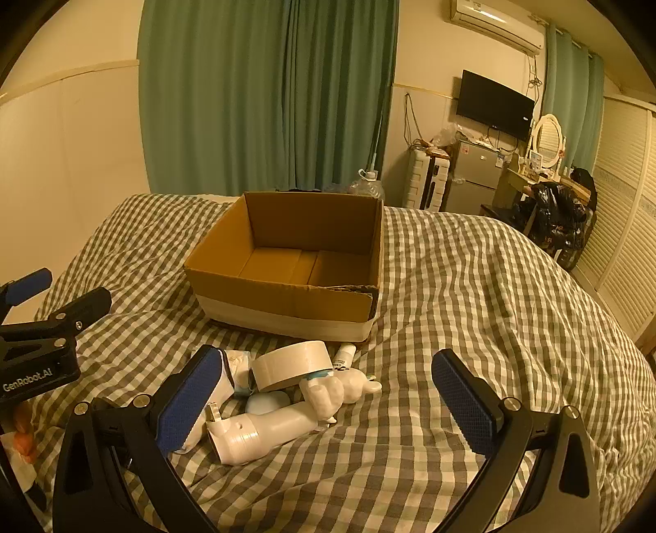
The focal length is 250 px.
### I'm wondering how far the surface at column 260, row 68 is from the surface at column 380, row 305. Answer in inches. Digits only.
77

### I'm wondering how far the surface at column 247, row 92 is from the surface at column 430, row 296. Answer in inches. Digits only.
68

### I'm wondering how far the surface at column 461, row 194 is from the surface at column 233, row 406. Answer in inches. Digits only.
80

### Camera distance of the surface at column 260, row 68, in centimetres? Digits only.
136

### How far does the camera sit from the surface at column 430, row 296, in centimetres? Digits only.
34

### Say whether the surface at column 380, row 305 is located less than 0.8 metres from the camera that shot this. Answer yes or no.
Yes.

